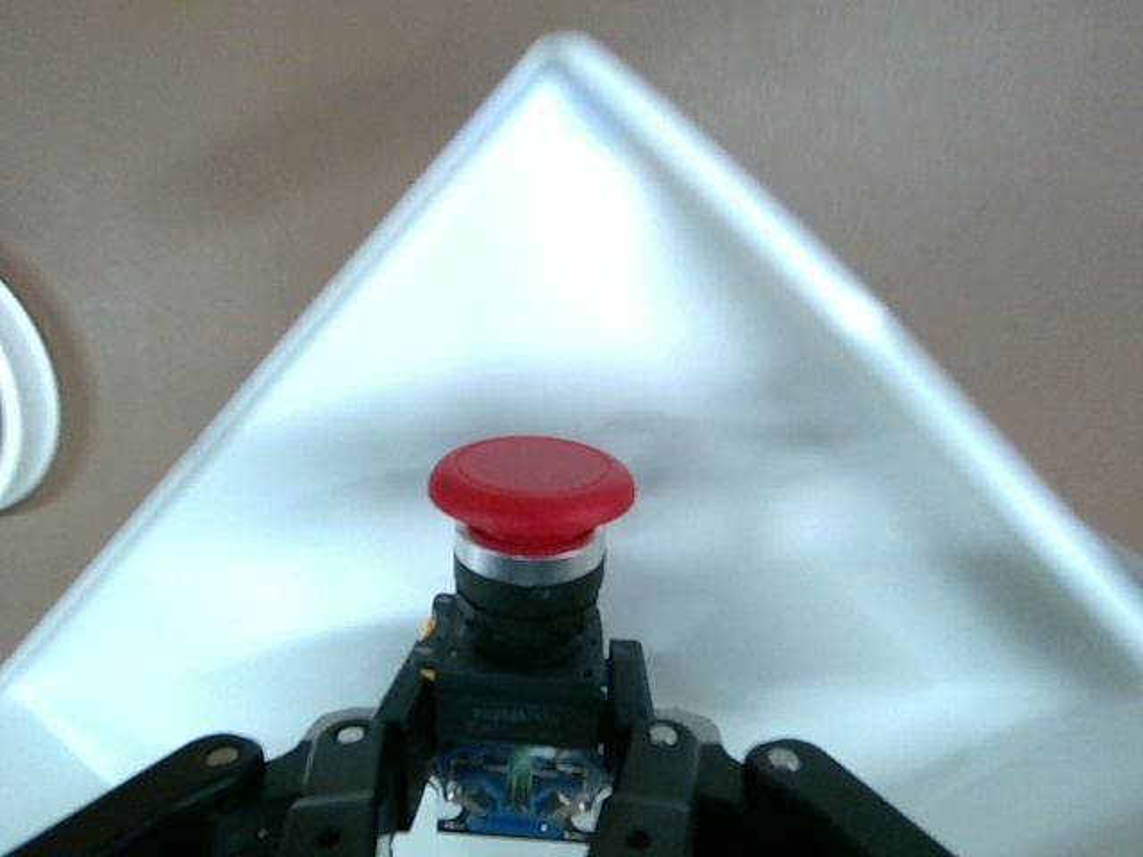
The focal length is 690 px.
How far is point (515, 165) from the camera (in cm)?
24.1
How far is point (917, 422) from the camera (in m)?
0.284
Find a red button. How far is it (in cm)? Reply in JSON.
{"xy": [529, 495], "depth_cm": 13.2}
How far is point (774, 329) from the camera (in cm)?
25.6
